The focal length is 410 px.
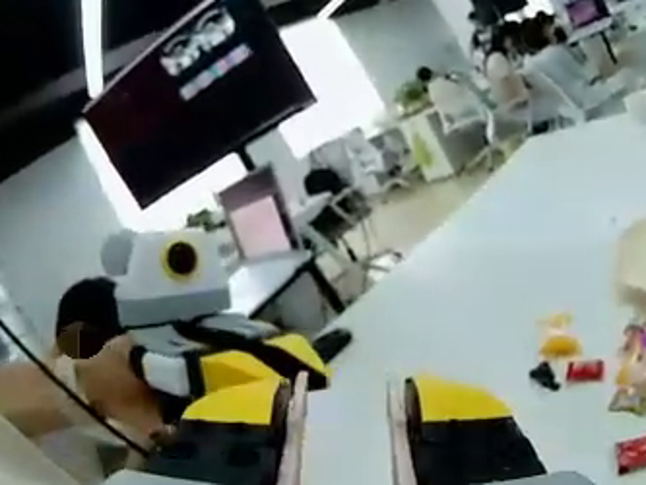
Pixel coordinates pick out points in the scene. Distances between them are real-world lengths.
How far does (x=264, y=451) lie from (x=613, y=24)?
3.181 m

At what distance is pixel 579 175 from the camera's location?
0.784 m

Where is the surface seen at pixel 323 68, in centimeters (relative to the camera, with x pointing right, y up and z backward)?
(-1.9, 235.8, -525.1)

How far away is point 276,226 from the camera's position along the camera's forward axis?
104.3cm

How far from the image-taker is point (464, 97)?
3.372 meters

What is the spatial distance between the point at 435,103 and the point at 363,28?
8.193 ft

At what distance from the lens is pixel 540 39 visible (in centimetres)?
198.3

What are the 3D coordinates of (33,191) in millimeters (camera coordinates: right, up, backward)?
(-3211, 450, -3707)

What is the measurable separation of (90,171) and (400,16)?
191.42 inches

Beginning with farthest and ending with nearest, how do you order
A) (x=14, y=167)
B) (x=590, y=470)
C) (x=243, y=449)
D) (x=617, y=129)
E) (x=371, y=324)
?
(x=14, y=167)
(x=617, y=129)
(x=371, y=324)
(x=590, y=470)
(x=243, y=449)

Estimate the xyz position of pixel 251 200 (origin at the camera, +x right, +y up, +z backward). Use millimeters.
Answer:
(-196, 111, -1108)

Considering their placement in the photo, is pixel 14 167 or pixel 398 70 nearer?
pixel 14 167

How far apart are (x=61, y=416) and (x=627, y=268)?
652 millimetres

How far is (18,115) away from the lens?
9.471ft

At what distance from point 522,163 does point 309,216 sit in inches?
59.07

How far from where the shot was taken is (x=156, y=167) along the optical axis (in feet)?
3.363

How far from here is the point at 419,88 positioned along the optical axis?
4.192 meters

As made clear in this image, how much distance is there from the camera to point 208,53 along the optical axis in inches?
33.95

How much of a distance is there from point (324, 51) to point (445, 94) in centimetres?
245.9

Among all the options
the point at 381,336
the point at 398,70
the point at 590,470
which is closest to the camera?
the point at 590,470

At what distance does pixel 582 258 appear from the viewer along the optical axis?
54.7 centimetres

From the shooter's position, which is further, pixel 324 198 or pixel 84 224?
pixel 84 224
